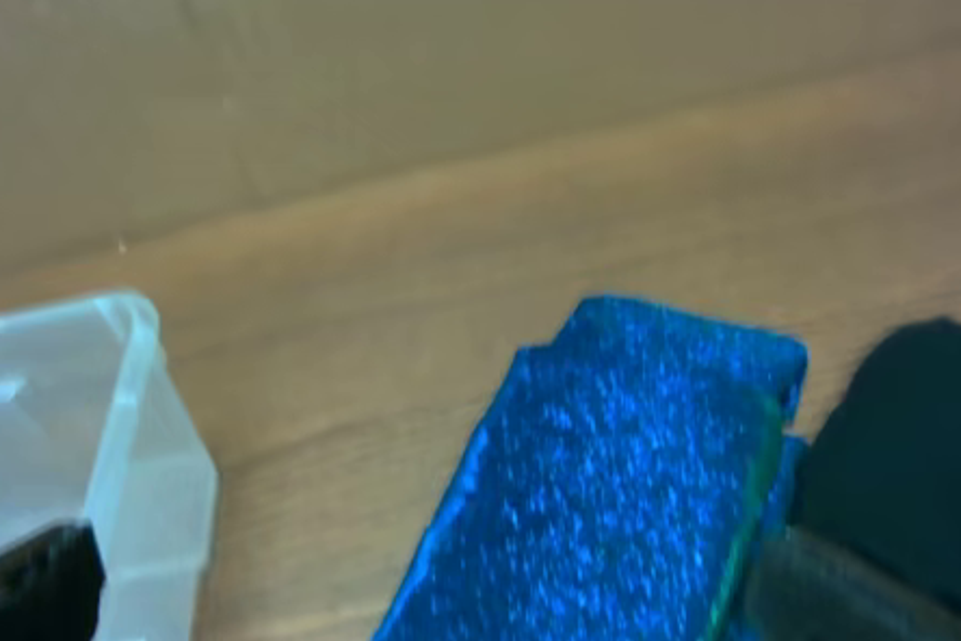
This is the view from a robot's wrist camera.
Distance and direction, both horizontal and vertical, from the gripper's aim to the blue cloth seen at 563,598?
A. right by 59 millimetres, then down by 171 millimetres B. right by 59 millimetres, then up by 171 millimetres C. left by 59 millimetres, then down by 171 millimetres D. left by 59 millimetres, then up by 171 millimetres
Answer: A
whats the distance gripper tips -> the black cloth seen at 957,458
A. 350 millimetres B. 653 millimetres C. 1220 millimetres D. 2278 millimetres
Answer: A
In the direction the fingers point, how far is the blue cloth seen at 563,598 ahead of the jaws?
A. 152 millimetres B. 88 millimetres C. 30 millimetres D. 51 millimetres
Answer: A
